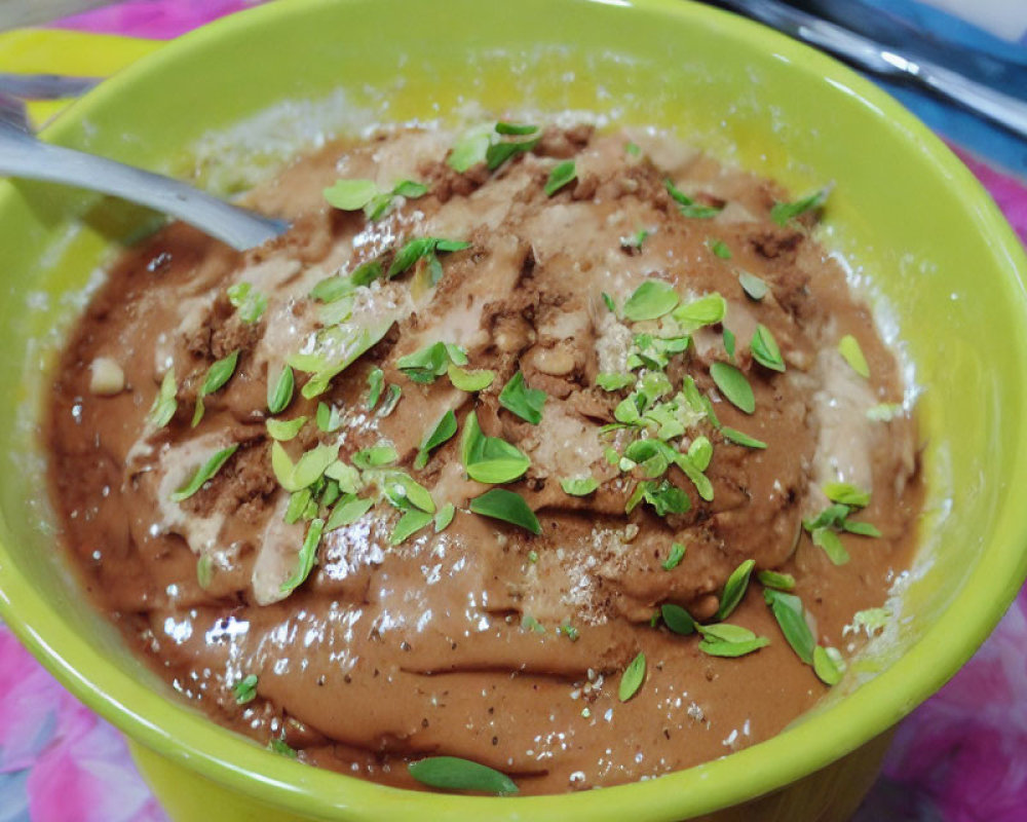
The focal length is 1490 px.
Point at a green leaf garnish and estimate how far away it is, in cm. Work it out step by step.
Pixel: (460, 776)
Edge pixels: (407, 766), (516, 786)
Apparent size = sqrt((516 - 407)^2 + (786 - 766)^2) = 111 px
Physical size: about 1.7 cm
Distance = focal length * physical size / apparent size = 1490 * 1.7 / 111 = 22.8 cm
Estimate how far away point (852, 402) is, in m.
0.276
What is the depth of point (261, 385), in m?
0.267
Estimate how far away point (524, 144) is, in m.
0.303
